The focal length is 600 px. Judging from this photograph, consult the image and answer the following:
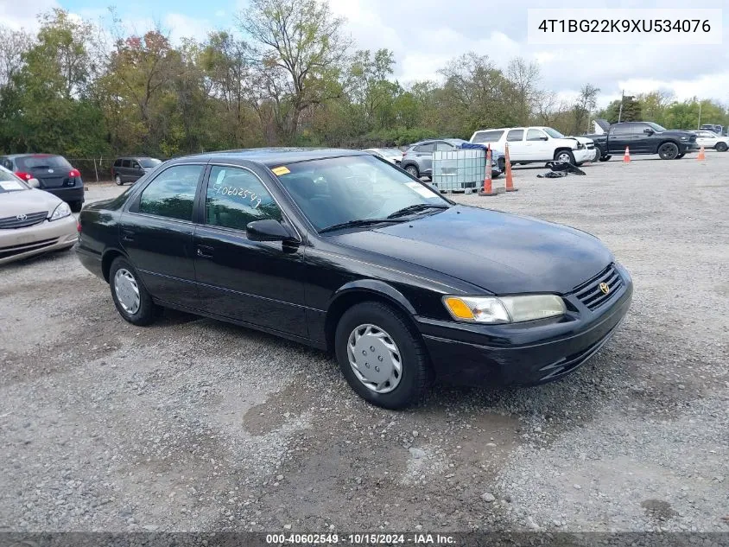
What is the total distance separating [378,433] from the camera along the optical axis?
338 cm

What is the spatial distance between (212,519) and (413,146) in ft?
66.2

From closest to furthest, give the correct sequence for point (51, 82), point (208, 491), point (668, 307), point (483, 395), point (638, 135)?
point (208, 491), point (483, 395), point (668, 307), point (638, 135), point (51, 82)

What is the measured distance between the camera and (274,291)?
13.5ft

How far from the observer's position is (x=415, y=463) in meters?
3.08

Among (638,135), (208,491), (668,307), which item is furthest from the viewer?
(638,135)

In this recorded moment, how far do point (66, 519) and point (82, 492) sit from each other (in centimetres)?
21

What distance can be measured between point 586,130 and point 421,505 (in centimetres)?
6568

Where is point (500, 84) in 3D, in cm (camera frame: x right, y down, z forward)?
(1100, -1530, 4827)

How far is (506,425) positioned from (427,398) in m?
0.54

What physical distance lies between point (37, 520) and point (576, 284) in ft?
9.91

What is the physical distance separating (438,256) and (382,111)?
55562 millimetres

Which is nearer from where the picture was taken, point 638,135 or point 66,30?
point 638,135

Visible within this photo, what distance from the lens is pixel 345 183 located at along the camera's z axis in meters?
4.44

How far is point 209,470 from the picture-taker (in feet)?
10.3

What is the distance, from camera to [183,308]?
495cm

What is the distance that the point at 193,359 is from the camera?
4.64 meters

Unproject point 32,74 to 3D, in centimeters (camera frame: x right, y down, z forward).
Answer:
(-1947, -1165, 3501)

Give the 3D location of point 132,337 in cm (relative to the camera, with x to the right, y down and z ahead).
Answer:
(-202, 56, 519)

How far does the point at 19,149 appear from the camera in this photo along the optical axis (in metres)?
35.4

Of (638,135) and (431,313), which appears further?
(638,135)

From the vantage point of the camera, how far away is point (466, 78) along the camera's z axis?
164 ft

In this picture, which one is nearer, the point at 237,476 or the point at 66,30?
the point at 237,476
